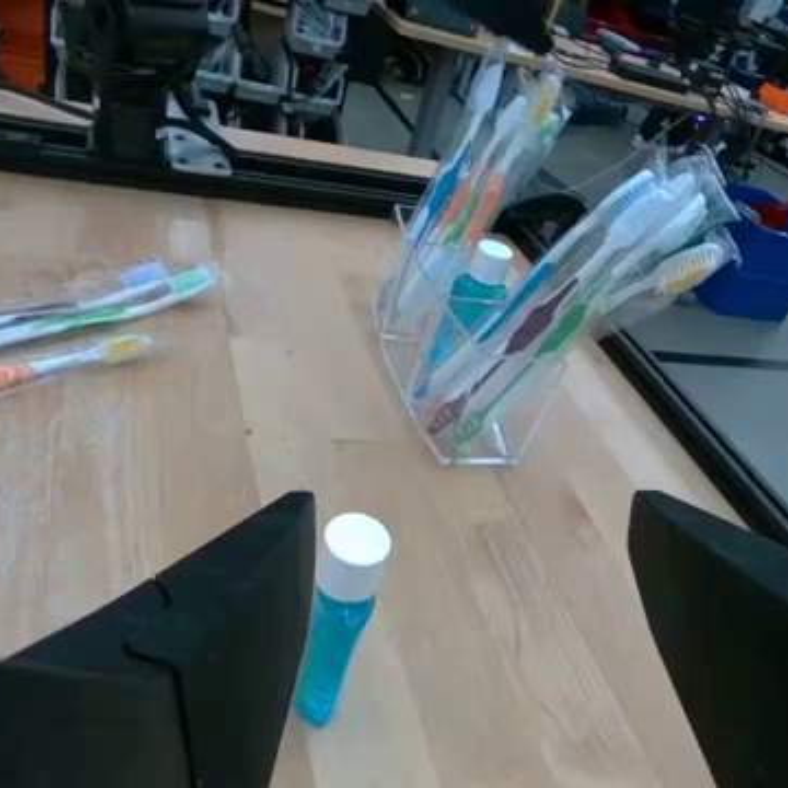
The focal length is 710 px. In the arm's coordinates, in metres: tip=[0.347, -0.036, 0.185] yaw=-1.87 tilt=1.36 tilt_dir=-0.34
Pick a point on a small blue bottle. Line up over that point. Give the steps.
Small blue bottle: at (335, 613)
Going straight down, the gripper lands: below the image
Gap right in the image ~ -0.007 m
Gap up in the image ~ 0.077 m
Image right, in the arm's axes = (cos(yaw), sin(yaw)) = (cos(-1.87), sin(-1.87)) = (-0.295, -0.956)
Image up, in the arm's axes = (-sin(yaw), cos(yaw)) = (0.956, -0.295)
Move = gap right * image right + gap up * image up = -0.007 * (-0.295, -0.956) + 0.077 * (0.956, -0.295) = (0.076, -0.016) m
Goal = tip + move = (0.347, -0.036) + (0.076, -0.016) = (0.423, -0.052) m
Length of the move = sqrt(0.076**2 + (-0.016)**2) = 0.078 m
Already lined up (within 0.02 m)? 0.078 >= 0.02, so no
